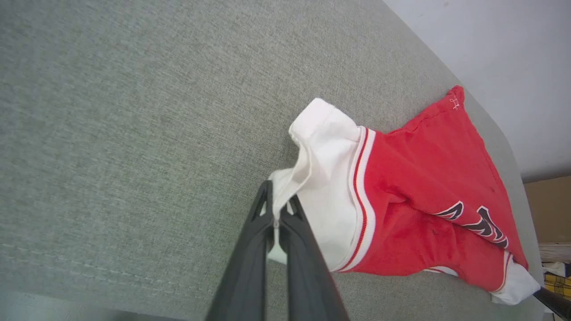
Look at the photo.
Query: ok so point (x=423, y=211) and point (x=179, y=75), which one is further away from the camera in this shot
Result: point (x=423, y=211)
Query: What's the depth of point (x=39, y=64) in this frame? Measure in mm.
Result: 110
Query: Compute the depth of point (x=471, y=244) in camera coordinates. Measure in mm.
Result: 231
